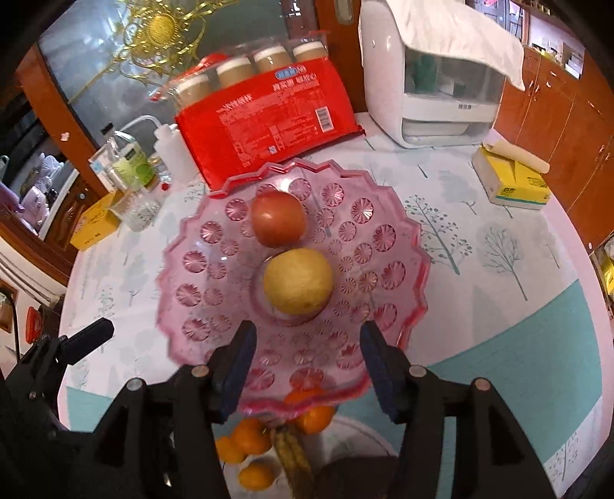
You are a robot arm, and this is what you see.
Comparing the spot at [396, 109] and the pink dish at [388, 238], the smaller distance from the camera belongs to the pink dish at [388, 238].
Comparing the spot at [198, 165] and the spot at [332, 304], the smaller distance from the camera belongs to the spot at [332, 304].
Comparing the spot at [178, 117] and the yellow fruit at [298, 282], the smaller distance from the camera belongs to the yellow fruit at [298, 282].
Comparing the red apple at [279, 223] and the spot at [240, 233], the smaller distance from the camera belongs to the red apple at [279, 223].
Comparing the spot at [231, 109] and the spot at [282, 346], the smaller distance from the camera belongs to the spot at [282, 346].
